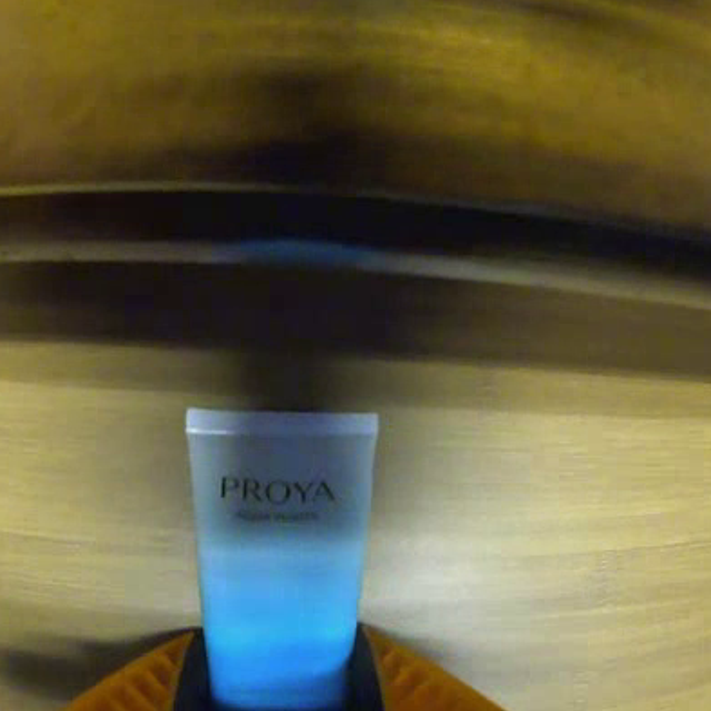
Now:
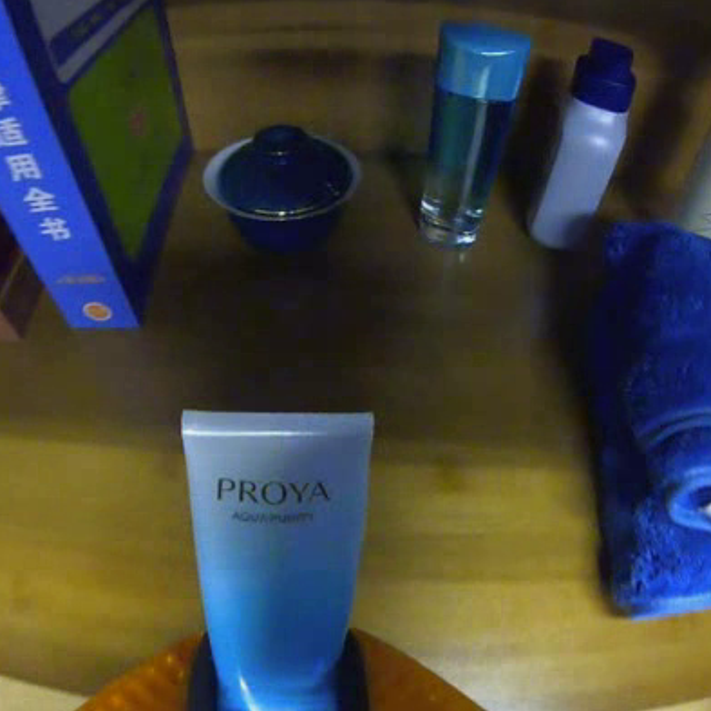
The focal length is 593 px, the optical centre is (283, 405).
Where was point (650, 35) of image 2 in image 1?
out of view
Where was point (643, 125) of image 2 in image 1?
out of view
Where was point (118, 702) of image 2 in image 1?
on the gripper
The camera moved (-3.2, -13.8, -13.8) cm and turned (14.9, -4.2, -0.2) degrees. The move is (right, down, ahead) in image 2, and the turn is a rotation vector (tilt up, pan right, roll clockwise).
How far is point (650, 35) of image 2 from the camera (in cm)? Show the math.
Match in image 1: out of view, so can't triangulate
Estimated depth ≈ 21.4 cm
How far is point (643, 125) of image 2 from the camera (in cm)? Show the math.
Match in image 1: out of view, so can't triangulate
Estimated depth ≈ 27.7 cm
